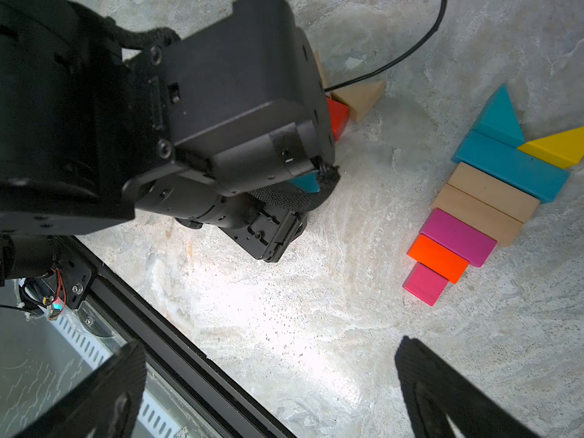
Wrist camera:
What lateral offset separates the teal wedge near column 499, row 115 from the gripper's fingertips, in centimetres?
Approximately 22.3 centimetres to the right.
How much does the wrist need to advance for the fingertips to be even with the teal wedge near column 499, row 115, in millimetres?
About 207 millimetres, forward only.
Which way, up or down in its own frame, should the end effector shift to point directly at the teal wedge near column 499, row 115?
It's up.
